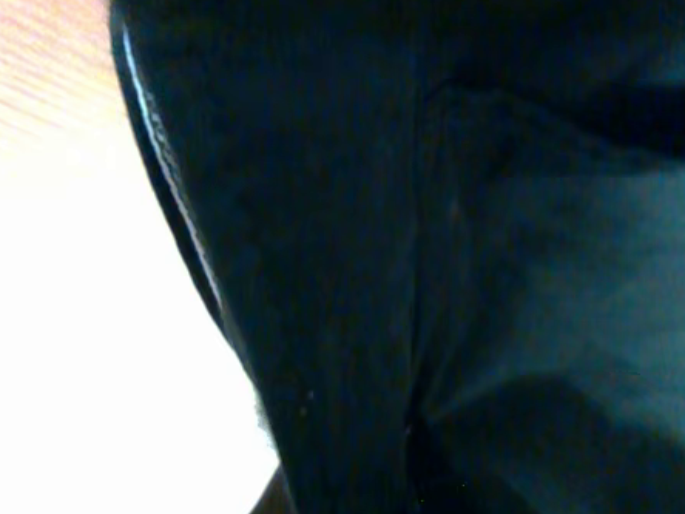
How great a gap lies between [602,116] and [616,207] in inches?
1.29

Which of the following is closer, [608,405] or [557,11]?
[557,11]

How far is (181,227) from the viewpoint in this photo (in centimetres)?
16.1

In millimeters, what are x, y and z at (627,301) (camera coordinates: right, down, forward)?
(110, 17, 188)

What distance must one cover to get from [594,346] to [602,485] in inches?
2.56

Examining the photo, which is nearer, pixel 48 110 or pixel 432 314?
pixel 48 110

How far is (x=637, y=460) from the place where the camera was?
207 mm

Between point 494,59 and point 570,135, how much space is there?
0.124ft

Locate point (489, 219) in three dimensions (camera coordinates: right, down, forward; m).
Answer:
(0.052, -0.013, 0.176)

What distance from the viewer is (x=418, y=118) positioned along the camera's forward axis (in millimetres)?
165

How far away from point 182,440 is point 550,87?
0.176m

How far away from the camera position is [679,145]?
17.2 centimetres

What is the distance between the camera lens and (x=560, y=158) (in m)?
0.171

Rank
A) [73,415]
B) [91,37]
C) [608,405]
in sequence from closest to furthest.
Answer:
1. [91,37]
2. [73,415]
3. [608,405]

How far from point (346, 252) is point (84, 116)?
0.290 feet

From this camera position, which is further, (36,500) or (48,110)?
(36,500)

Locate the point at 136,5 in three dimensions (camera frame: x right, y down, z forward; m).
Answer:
(-0.058, -0.072, 0.145)

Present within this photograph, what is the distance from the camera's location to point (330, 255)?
0.545 feet

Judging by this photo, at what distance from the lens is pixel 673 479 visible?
0.211m

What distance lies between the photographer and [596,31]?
0.158 metres

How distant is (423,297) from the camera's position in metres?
0.178

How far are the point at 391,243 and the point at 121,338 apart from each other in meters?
0.095

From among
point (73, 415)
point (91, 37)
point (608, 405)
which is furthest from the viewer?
point (608, 405)
